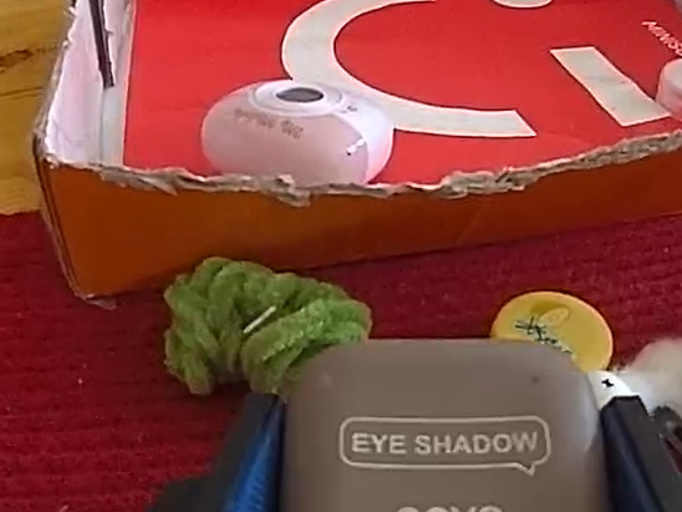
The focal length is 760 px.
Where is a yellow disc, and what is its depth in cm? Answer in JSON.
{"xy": [555, 320], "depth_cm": 17.8}
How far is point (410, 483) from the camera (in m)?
0.10
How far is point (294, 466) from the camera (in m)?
0.10
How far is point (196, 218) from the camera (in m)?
0.17
